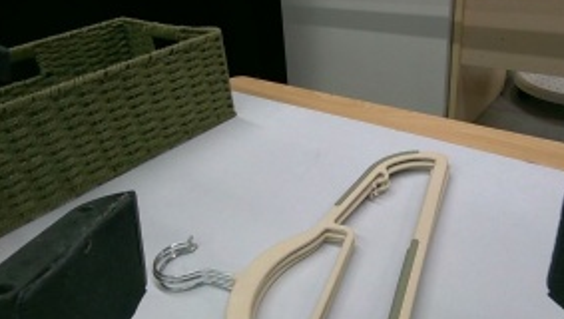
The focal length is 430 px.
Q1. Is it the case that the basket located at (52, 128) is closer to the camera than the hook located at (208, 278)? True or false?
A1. false

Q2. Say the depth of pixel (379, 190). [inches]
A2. 16.3 in

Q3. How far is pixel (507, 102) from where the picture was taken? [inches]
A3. 73.0 in

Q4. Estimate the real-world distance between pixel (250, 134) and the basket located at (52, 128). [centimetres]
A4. 22.2 cm

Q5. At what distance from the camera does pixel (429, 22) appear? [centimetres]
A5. 146.4 cm

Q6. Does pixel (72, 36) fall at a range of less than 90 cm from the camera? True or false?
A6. true

